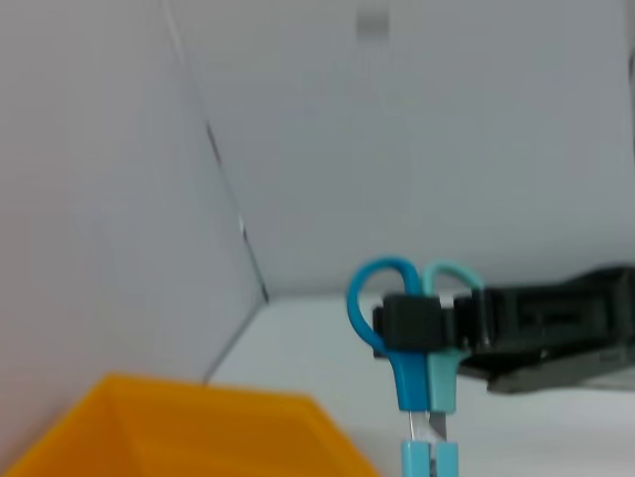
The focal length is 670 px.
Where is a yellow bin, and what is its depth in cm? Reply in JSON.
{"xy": [151, 455], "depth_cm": 52.2}
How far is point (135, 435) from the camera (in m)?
0.520
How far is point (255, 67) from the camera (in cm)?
68.8
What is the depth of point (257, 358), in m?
0.736
